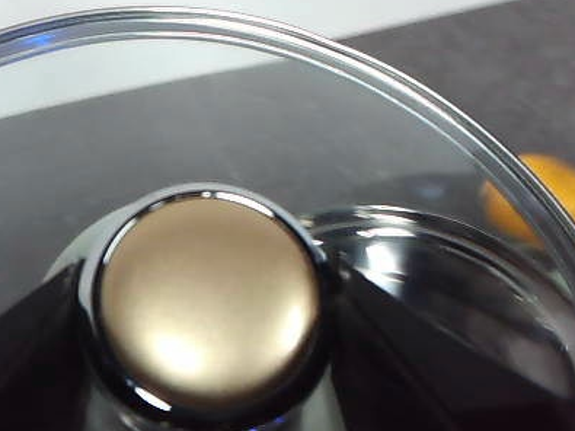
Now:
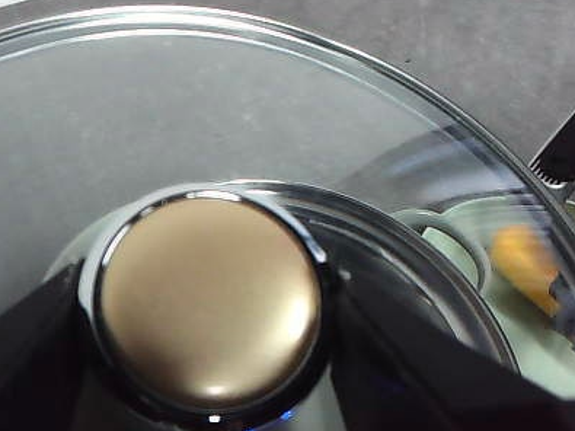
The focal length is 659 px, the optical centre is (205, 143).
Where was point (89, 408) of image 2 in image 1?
moved
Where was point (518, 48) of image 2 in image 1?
out of view
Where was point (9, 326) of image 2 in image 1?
on the gripper
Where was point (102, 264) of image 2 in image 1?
moved
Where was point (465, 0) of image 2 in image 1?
out of view
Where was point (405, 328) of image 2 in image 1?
on the gripper
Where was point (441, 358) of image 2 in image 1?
on the gripper
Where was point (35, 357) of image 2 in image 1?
on the gripper
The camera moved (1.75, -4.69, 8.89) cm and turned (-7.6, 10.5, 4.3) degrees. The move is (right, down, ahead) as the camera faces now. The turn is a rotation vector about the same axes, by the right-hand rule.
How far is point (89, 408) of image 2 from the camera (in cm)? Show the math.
Match in image 1: it moved, so can't triangulate
Estimated depth ~ 11.2 cm
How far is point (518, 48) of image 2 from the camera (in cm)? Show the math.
Match in image 1: out of view, so can't triangulate
Estimated depth ~ 71.2 cm
